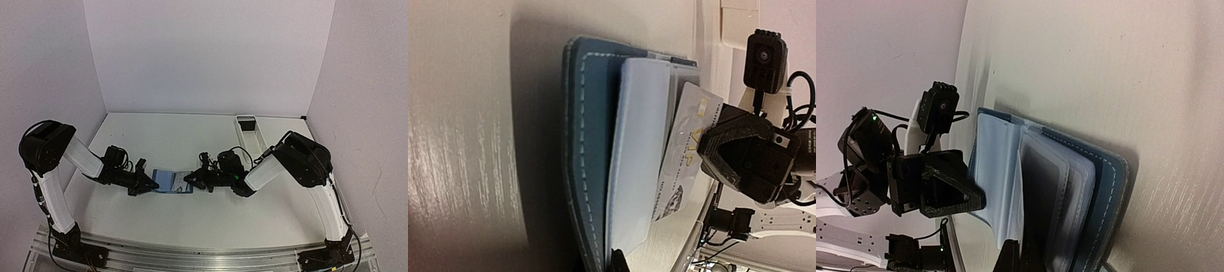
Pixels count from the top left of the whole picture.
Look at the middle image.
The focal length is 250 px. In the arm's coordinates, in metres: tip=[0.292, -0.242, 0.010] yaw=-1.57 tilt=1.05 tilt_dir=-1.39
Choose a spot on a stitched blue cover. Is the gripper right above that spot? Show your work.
Stitched blue cover: at (592, 145)
Where the gripper would land: (585, 256)
Offset right in the picture ≈ -0.015 m, after correcting for the viewing angle (in raw pixels, the point is right of the landing spot)
Offset up in the picture ≈ 0.056 m
Picture right, in the arm's axes = (cos(yaw), sin(yaw)) = (cos(-1.57), sin(-1.57)) = (0.001, -1.000)
Picture up, in the arm's axes = (-sin(yaw), cos(yaw)) = (1.000, 0.001)
Move = offset right · picture right + offset up · picture up = -0.015 · (0.001, -1.000) + 0.056 · (1.000, 0.001) = (0.056, 0.015) m
Goal = tip + move = (0.292, -0.242) + (0.056, 0.015) = (0.348, -0.227) m
Distance to move = √(0.056² + 0.015²) = 0.058 m
Lined up (within 0.02 m)? 0.058 ≥ 0.02, so no
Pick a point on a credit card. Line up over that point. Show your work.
Credit card: at (683, 152)
Where the gripper would land: (585, 256)
Offset right in the picture ≈ 0.078 m
Offset up in the picture ≈ 0.024 m
Picture right, in the arm's axes = (cos(yaw), sin(yaw)) = (cos(-1.57), sin(-1.57)) = (0.001, -1.000)
Picture up, in the arm's axes = (-sin(yaw), cos(yaw)) = (1.000, 0.001)
Move = offset right · picture right + offset up · picture up = 0.078 · (0.001, -1.000) + 0.024 · (1.000, 0.001) = (0.024, -0.078) m
Goal = tip + move = (0.292, -0.242) + (0.024, -0.078) = (0.316, -0.320) m
Distance to move = √(0.024² + (-0.078)²) = 0.082 m
Lined up to begin with (within 0.02 m)? 0.082 ≥ 0.02, so no
